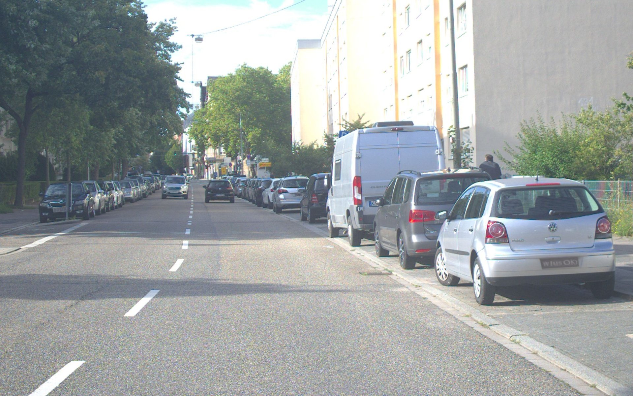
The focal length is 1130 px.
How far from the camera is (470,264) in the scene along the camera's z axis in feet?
46.0

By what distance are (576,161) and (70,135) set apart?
137ft

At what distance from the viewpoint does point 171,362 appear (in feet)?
30.7

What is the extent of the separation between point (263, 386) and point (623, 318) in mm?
4677

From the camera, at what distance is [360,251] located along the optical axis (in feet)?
75.7

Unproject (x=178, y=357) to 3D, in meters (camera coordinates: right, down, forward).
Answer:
(-1.15, 1.38, 9.61)

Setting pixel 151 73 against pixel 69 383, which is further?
pixel 151 73

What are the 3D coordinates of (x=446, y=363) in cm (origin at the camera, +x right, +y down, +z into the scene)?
(110, 140, 940)

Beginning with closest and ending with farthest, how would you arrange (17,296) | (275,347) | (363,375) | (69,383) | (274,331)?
(69,383)
(363,375)
(275,347)
(274,331)
(17,296)

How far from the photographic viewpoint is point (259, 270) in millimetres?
18763

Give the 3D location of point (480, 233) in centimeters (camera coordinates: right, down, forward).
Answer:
(196, 47, 1335)

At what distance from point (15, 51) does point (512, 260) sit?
66.3ft

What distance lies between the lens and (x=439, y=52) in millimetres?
62118

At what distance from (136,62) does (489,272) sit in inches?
1676

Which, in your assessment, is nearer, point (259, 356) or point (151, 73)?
point (259, 356)

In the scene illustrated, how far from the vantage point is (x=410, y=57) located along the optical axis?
243 ft

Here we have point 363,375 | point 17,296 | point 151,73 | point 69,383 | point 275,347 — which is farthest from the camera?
point 151,73

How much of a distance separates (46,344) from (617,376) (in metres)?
5.03

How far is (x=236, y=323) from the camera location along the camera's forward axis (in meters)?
11.8

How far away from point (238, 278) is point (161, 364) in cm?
795

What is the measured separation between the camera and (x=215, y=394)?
26.1ft

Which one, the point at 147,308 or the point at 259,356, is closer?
the point at 259,356

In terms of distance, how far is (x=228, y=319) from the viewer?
39.5ft
